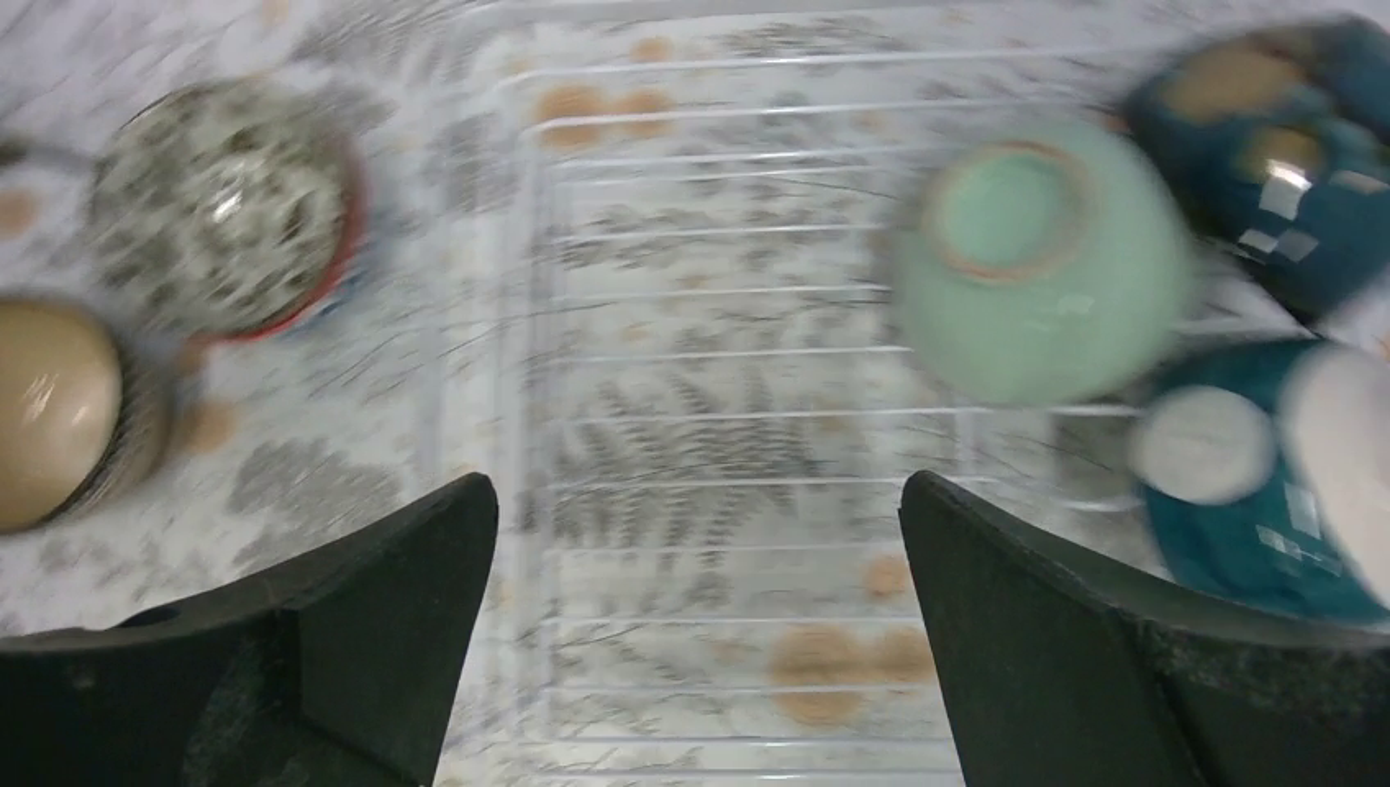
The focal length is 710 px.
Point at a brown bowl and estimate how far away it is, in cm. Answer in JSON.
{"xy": [84, 392], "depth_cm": 36.5}
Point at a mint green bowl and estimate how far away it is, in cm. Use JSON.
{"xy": [1044, 279], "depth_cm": 24.2}
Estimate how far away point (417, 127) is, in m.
0.390
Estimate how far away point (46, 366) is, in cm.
34.4
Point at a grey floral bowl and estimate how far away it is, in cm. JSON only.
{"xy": [223, 212], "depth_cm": 35.3}
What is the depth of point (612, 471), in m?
0.350
